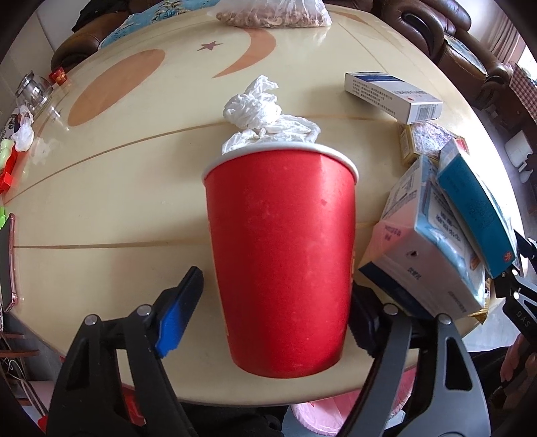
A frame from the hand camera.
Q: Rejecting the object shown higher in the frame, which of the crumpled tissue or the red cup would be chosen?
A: the red cup
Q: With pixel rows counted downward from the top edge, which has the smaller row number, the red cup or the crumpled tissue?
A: the crumpled tissue
